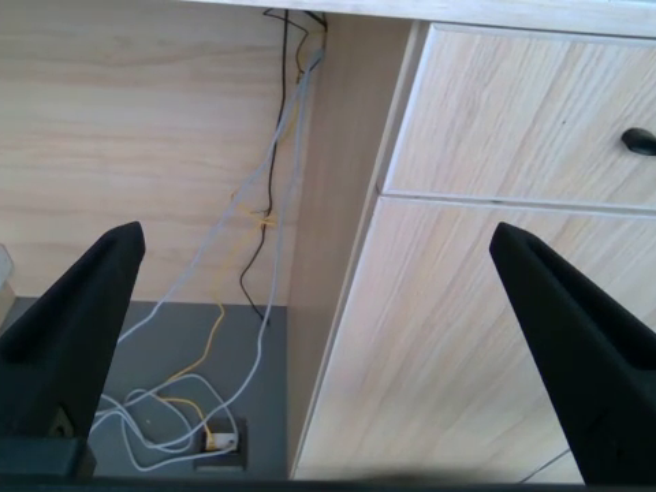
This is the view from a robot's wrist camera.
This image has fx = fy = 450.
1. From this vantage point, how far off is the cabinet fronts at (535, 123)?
310 mm
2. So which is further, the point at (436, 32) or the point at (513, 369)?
The point at (513, 369)
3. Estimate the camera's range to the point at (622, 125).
315 mm
